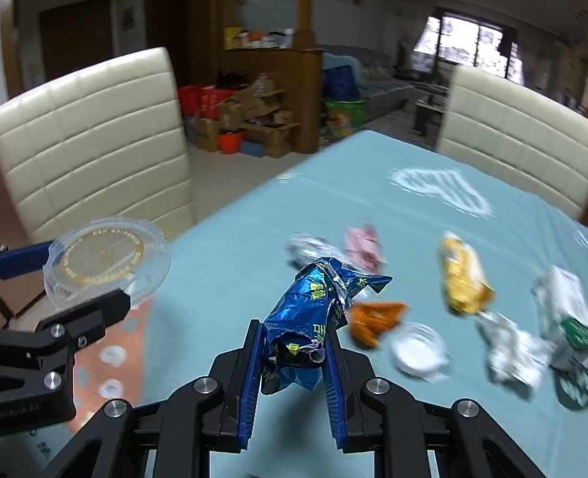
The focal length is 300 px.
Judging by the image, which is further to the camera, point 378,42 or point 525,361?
point 378,42

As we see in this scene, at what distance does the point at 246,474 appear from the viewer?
0.127 metres

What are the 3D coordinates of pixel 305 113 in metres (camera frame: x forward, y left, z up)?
(2.128, -0.090, 0.955)

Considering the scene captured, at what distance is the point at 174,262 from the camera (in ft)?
0.862

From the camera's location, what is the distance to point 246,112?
2119mm

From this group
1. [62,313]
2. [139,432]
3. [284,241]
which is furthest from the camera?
[284,241]

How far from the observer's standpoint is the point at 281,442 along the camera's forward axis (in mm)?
144

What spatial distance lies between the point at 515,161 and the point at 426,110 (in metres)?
2.675

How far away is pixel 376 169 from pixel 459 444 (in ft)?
1.371

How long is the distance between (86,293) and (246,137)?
231.0 centimetres

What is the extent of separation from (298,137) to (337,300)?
2295mm

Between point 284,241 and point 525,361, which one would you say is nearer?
point 525,361

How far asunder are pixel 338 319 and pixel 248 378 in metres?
0.053

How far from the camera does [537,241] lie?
1.021 feet

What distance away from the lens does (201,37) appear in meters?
2.087

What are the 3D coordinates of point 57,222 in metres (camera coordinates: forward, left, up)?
(0.425, 0.439, 0.039)

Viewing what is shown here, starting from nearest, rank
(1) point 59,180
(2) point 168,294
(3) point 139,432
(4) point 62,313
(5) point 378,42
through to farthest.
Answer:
(3) point 139,432 < (4) point 62,313 < (2) point 168,294 < (1) point 59,180 < (5) point 378,42

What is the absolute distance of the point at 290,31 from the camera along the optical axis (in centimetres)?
184.8

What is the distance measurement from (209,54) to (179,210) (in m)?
2.173

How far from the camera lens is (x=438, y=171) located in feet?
1.458

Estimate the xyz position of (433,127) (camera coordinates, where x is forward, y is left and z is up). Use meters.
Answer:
(2.664, -1.422, 1.165)

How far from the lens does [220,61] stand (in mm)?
2198
